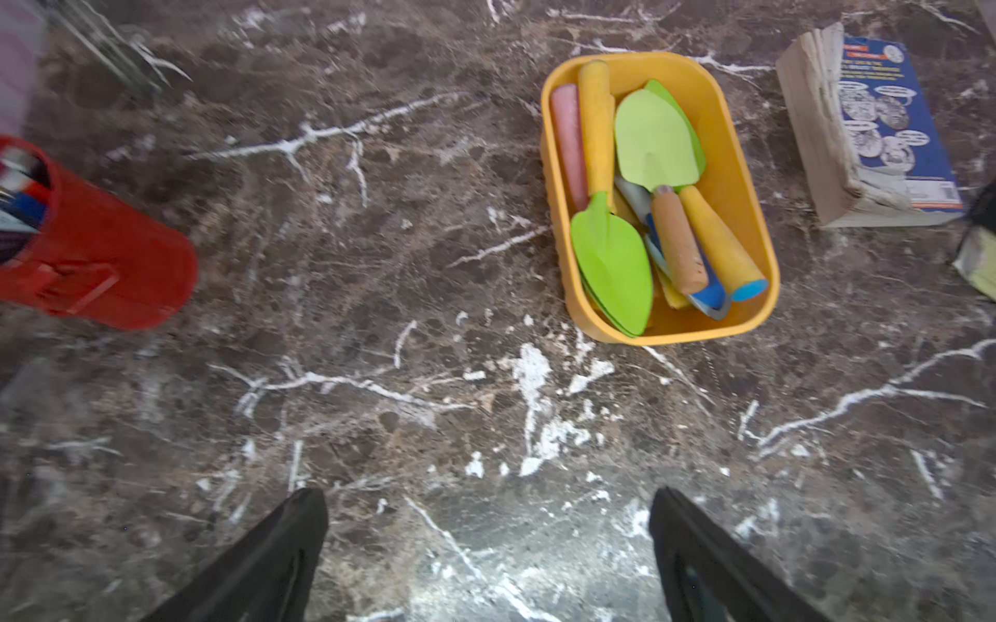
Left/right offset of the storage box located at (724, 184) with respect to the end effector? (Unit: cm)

Looks like 20.5 centimeters right.

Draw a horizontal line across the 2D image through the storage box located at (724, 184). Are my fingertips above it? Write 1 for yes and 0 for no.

0.

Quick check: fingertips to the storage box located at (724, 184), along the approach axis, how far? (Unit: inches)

Still 9.9 inches.

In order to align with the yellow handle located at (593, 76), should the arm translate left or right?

I'd say right.

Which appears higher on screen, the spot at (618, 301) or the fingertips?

The spot at (618, 301) is higher in the photo.

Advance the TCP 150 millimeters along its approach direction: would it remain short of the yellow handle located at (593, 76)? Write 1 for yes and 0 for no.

1

